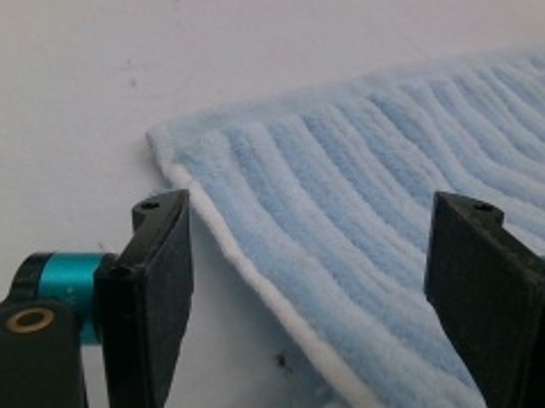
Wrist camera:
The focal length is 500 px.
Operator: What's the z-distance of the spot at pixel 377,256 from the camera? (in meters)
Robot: approximately 0.154 meters
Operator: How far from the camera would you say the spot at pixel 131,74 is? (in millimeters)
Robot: approximately 183 millimeters
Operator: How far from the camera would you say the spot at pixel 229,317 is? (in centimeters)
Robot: approximately 13.6 centimeters
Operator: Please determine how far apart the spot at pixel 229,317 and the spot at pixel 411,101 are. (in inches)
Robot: approximately 5.2 inches
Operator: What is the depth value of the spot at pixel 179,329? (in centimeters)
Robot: approximately 8.8 centimeters
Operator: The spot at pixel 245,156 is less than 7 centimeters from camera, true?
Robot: nope
